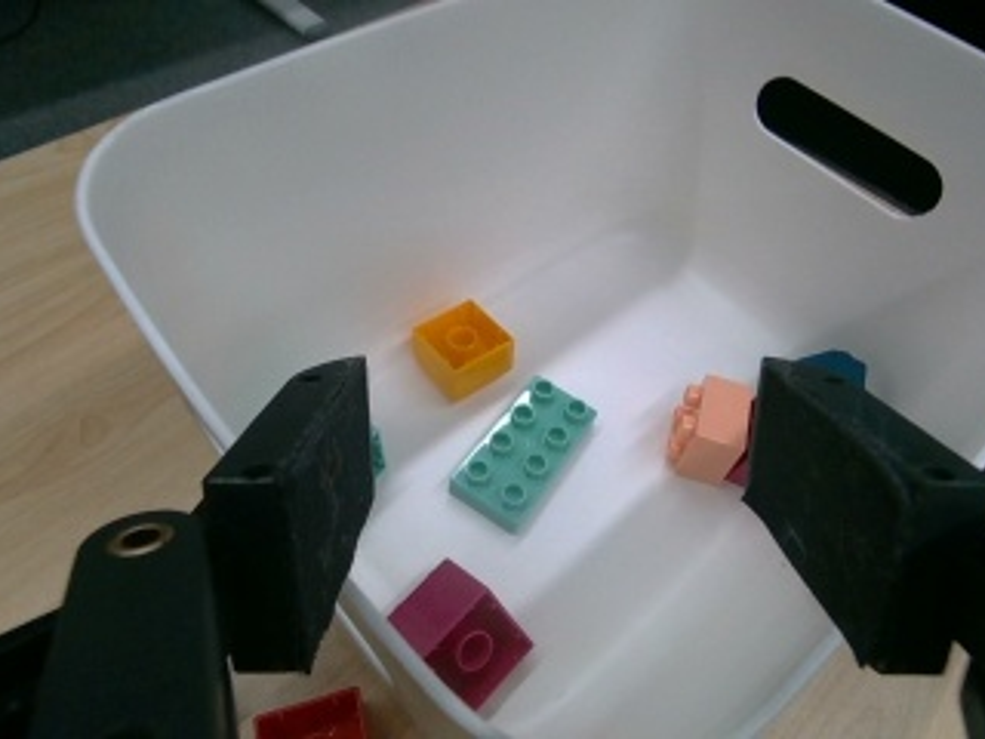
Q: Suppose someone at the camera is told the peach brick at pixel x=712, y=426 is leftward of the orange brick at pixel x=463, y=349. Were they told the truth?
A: No
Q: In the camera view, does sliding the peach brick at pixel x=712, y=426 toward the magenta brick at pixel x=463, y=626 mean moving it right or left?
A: Left
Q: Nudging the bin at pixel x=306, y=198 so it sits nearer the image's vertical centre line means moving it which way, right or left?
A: Right
